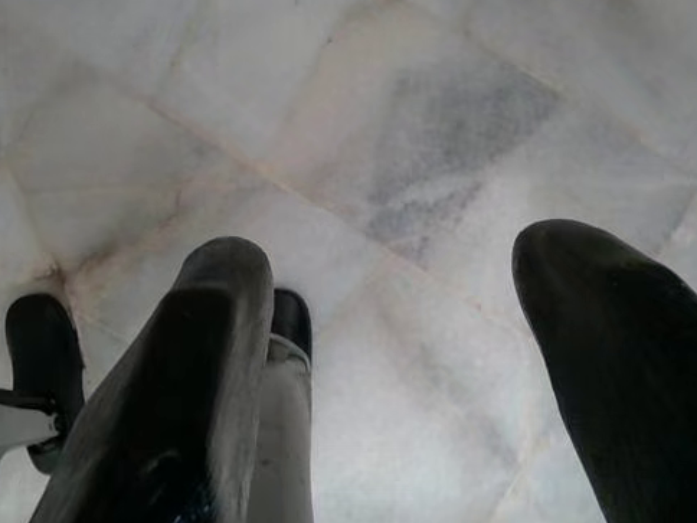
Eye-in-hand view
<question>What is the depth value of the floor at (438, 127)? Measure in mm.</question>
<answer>Around 649 millimetres.</answer>
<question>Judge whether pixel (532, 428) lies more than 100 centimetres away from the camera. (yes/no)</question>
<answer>no</answer>
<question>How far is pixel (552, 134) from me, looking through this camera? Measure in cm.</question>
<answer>Its depth is about 65.4 centimetres.</answer>
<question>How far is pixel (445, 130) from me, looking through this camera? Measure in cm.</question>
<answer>Maybe 64.9 centimetres.</answer>
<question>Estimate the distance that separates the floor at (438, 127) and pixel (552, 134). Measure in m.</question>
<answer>Best guess: 0.128 metres.</answer>
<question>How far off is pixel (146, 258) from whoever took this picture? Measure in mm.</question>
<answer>643 millimetres from the camera.</answer>
